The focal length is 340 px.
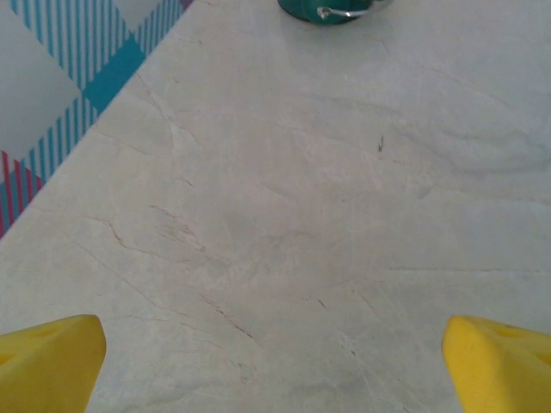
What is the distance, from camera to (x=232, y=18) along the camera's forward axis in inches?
12.38

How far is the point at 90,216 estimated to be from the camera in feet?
0.756

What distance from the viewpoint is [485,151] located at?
0.665ft

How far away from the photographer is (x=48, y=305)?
0.203 m

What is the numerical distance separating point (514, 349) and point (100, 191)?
9.68 inches

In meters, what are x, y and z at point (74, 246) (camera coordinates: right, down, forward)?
(-0.129, 0.026, 0.221)

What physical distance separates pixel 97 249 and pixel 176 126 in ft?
0.346

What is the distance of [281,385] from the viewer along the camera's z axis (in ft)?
0.529

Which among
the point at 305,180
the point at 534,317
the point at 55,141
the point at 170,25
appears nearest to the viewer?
the point at 534,317

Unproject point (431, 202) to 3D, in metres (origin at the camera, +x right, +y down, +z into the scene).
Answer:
(0.092, -0.003, 0.193)

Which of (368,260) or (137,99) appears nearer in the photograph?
(368,260)

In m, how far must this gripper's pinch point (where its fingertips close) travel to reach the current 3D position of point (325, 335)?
0.086

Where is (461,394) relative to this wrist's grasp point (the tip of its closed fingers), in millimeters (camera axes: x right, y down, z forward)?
(48, 13, -6)

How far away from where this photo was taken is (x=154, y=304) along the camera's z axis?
0.192 meters

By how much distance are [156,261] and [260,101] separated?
0.456 ft

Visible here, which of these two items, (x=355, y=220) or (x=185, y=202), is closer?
(x=355, y=220)

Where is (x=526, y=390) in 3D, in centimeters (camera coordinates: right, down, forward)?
(5.0, 3.5, 6.5)

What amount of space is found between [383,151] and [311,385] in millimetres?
143

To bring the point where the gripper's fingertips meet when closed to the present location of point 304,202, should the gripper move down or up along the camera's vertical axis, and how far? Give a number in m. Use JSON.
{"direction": "up", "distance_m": 0.038}

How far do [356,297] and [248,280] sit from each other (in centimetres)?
5.9

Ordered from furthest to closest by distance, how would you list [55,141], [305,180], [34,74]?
[55,141]
[34,74]
[305,180]

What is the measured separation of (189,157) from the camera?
0.240 meters

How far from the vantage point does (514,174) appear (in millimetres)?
192

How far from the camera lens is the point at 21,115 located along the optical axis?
280 millimetres

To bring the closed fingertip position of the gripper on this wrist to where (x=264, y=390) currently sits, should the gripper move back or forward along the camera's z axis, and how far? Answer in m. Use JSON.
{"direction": "forward", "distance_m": 0.069}

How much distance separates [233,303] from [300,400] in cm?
5.8

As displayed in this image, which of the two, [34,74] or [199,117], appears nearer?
[199,117]
